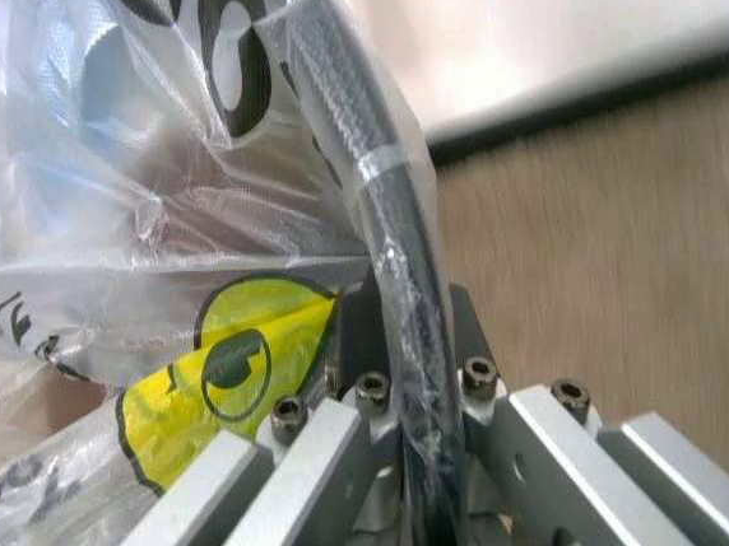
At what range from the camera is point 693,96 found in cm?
44.2

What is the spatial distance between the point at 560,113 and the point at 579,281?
14.3cm

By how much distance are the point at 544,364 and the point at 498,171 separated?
0.601 ft

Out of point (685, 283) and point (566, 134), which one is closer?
point (685, 283)

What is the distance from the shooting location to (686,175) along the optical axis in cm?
41.9

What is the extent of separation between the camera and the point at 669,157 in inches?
16.97

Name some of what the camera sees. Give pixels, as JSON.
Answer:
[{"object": "yellow smiley", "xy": [231, 360]}]

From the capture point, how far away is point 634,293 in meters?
0.40

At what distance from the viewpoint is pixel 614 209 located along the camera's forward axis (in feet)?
1.42

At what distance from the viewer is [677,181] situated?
0.42 metres

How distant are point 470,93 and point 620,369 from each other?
0.25 m

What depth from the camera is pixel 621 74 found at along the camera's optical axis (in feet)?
1.41

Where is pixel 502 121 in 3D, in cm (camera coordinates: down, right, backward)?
(-12.7, 15.4, -46.6)

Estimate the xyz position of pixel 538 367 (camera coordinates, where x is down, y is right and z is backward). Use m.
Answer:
(0.068, 0.167, -0.402)

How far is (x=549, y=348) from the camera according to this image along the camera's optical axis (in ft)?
1.33

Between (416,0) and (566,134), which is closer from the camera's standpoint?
(416,0)

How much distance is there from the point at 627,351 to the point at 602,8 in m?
0.24
